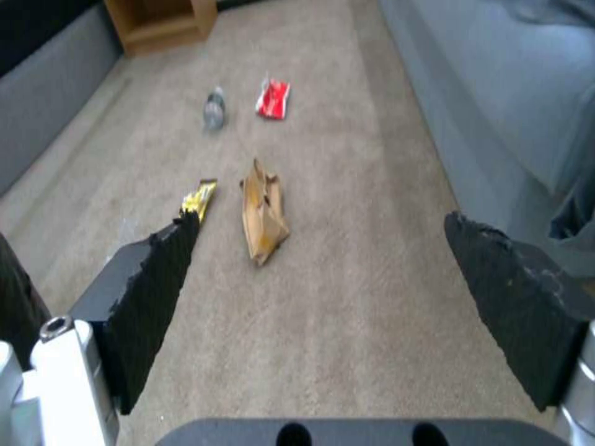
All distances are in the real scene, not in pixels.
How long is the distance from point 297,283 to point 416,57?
543 millimetres

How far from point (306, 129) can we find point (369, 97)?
20.2 centimetres

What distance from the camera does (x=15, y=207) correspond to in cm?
87.0

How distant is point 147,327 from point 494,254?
0.105 metres

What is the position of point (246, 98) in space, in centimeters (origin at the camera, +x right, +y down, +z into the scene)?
(-17.5, -32.0, 101.3)

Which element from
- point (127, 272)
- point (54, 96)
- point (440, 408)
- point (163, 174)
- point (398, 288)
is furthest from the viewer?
point (54, 96)

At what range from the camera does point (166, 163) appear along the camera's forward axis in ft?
2.842

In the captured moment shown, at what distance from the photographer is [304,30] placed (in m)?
1.280

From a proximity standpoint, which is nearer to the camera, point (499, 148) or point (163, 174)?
point (499, 148)

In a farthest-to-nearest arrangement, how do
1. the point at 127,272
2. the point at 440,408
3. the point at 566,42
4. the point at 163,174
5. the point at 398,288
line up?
the point at 163,174, the point at 398,288, the point at 440,408, the point at 566,42, the point at 127,272

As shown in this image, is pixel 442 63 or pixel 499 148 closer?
pixel 499 148

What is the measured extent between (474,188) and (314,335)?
0.320 m

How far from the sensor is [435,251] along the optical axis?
0.537m

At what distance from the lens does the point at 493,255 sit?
0.095m

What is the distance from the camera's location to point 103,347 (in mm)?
68

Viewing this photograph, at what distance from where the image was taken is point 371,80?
0.936 metres

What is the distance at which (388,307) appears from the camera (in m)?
0.493

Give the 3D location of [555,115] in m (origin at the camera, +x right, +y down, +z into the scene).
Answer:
(0.249, -0.079, 0.290)

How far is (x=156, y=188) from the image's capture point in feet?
2.633

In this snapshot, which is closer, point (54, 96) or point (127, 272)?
point (127, 272)

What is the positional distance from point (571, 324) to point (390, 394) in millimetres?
388

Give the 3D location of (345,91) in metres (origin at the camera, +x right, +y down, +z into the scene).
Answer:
(0.144, -0.307, 0.924)

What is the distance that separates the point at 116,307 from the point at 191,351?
1.588ft
